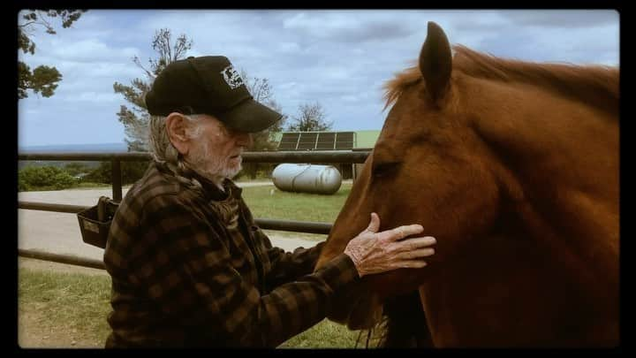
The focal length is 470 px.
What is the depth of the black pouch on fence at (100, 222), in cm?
240.8
